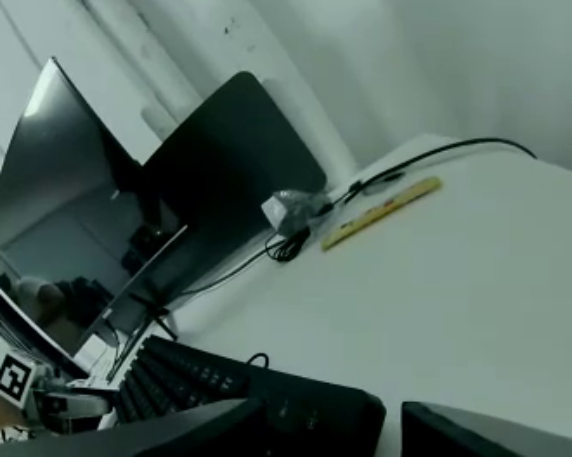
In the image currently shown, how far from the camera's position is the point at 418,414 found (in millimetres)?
61

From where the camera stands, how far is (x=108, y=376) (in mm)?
574

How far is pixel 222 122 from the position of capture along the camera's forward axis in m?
0.439

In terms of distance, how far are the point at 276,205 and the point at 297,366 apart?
0.341 metres

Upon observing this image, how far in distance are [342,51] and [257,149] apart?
26.3 centimetres

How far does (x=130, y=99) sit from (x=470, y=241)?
589 mm

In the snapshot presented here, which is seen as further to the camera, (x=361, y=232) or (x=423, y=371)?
(x=361, y=232)

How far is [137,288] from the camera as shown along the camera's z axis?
46.8 centimetres

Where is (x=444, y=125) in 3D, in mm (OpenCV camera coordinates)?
(299, -213, 451)

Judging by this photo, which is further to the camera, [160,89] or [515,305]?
[160,89]

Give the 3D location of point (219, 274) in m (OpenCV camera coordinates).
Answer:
(-0.136, 0.090, 0.526)

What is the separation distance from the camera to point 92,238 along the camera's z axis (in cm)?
42.8

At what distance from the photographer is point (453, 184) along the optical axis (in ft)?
0.770

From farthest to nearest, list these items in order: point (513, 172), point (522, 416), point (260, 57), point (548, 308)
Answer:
1. point (260, 57)
2. point (513, 172)
3. point (548, 308)
4. point (522, 416)

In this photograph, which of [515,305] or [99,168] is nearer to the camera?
[515,305]

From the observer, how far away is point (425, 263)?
0.174 meters

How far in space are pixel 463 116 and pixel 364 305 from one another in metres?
0.398

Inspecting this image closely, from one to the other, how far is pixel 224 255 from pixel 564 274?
0.531m

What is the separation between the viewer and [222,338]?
0.295m

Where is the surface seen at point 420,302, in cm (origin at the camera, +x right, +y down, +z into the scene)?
(8.6, 4.6, 14.9)

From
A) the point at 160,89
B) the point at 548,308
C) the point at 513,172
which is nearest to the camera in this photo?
the point at 548,308

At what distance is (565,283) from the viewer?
0.087 m

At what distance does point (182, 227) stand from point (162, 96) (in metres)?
0.290
